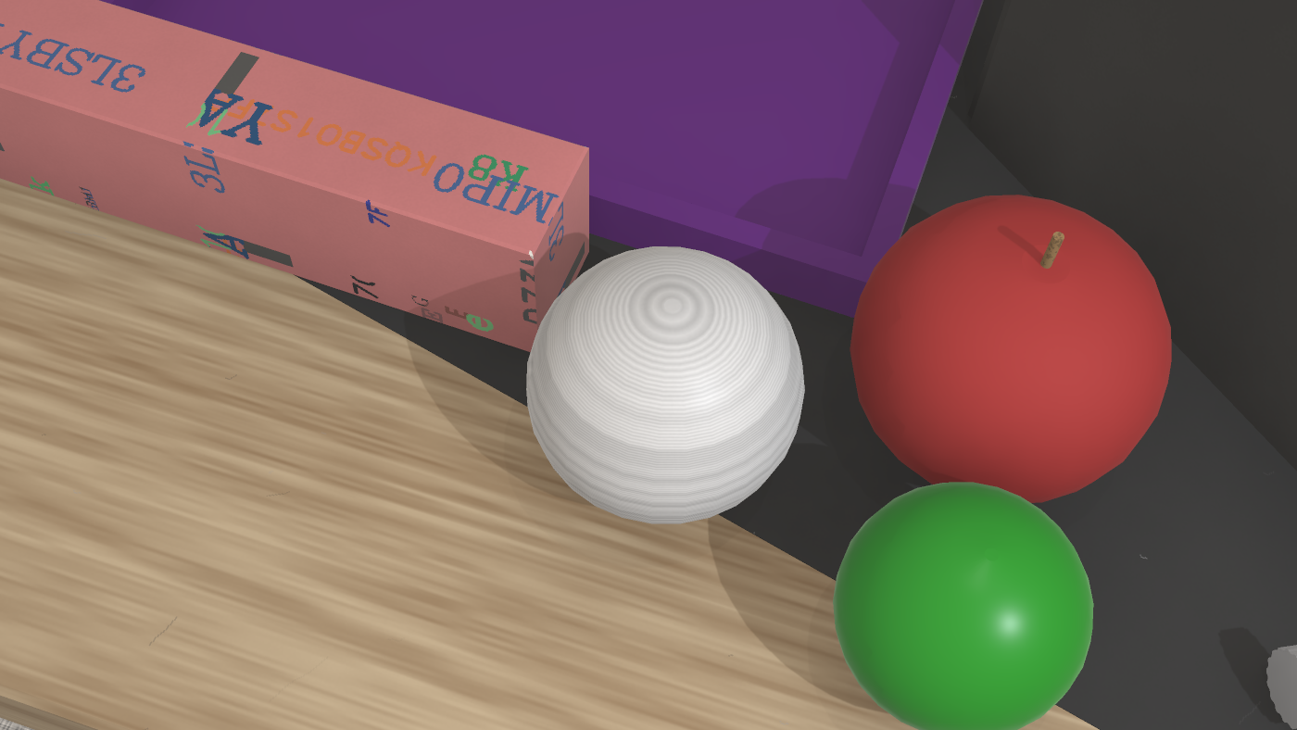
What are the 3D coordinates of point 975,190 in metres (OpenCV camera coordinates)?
(0.098, -0.052, 0.418)

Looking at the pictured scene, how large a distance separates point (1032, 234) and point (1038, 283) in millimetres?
14

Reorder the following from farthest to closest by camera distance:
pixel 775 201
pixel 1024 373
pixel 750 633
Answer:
pixel 775 201
pixel 750 633
pixel 1024 373

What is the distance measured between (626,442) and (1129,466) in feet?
0.48

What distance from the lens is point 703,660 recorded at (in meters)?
0.34

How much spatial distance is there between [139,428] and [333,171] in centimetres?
8.5

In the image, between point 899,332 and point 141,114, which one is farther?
point 141,114

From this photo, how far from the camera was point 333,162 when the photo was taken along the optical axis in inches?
13.97

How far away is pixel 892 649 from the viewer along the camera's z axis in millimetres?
294

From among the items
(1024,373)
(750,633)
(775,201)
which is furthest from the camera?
(775,201)

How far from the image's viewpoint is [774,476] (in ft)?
1.19

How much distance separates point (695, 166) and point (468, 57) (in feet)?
0.27

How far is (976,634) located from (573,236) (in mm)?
154

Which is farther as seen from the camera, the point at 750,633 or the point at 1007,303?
the point at 750,633

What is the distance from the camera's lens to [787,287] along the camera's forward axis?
1.281 ft

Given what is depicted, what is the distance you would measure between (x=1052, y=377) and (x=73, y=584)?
0.24m

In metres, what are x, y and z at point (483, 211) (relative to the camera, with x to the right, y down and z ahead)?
(-0.041, -0.038, 0.348)

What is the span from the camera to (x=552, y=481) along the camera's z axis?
0.36 meters

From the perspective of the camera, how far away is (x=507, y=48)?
1.436ft

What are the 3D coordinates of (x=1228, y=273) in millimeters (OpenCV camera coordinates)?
(149, -23, 359)

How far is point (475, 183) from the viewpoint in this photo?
1.158 feet

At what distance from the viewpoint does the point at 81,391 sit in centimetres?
36.9
